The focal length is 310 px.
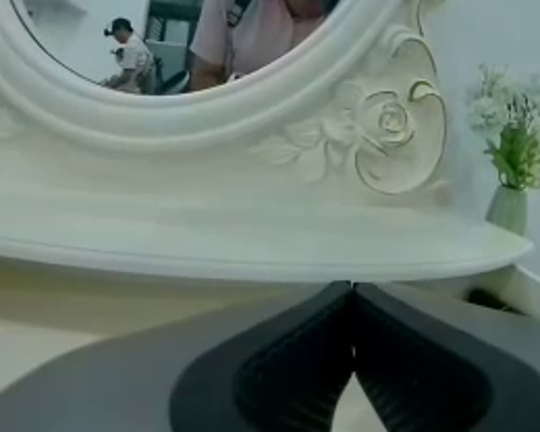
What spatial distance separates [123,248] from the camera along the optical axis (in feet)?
0.702

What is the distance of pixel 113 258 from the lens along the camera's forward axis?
205 mm

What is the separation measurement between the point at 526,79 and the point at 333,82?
204mm

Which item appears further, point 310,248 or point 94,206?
point 94,206

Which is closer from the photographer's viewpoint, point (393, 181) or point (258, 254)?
point (258, 254)

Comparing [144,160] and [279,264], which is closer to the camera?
[279,264]

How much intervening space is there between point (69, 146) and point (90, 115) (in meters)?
0.038

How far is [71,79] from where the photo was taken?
0.850 ft

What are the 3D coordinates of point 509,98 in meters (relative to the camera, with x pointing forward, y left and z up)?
(0.237, -0.236, 0.107)

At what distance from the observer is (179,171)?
30.1 cm

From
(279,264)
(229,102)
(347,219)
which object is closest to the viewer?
(279,264)

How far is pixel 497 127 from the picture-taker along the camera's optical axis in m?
0.244

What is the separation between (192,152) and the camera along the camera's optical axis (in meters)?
0.292

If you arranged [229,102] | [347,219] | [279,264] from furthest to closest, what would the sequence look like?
1. [347,219]
2. [229,102]
3. [279,264]

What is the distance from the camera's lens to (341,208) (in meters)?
0.332

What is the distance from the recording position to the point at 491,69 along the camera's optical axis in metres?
0.257

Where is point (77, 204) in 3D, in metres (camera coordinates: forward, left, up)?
(0.280, 0.173, 0.003)

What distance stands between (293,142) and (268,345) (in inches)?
9.83

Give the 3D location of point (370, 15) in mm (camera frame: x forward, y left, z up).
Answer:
(252, -92, 194)

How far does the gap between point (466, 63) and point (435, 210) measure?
0.199 metres

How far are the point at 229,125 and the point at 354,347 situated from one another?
22.2 cm

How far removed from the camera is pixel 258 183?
0.317 m

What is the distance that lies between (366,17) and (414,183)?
0.192m
